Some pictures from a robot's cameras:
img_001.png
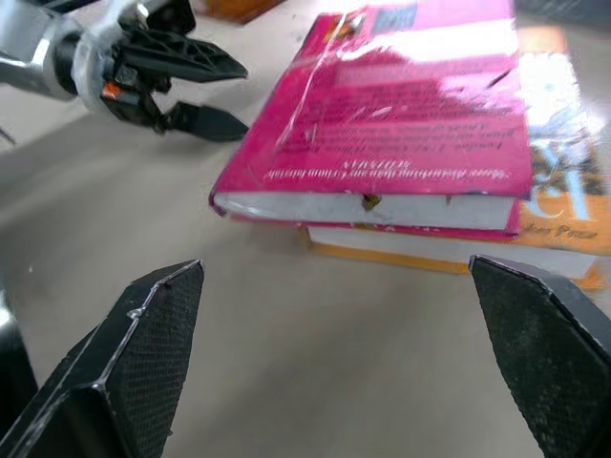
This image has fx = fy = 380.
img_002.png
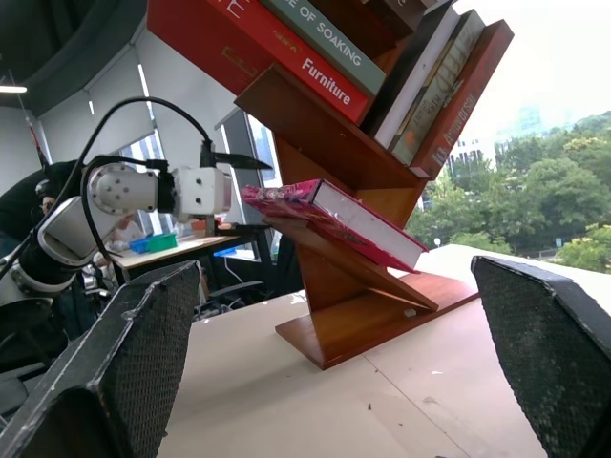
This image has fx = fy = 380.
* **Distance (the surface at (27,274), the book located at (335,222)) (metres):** 0.349
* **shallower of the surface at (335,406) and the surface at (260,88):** surface at (335,406)
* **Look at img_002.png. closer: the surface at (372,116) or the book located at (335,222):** book located at (335,222)
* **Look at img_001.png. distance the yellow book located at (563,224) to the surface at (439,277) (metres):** 0.062
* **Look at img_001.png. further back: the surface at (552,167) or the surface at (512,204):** surface at (552,167)
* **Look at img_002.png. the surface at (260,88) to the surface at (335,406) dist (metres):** 0.353
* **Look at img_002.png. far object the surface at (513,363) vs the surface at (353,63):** surface at (353,63)
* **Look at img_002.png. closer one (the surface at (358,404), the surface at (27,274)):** surface at (358,404)
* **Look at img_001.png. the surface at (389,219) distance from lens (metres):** 0.190
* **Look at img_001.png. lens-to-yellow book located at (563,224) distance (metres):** 0.176
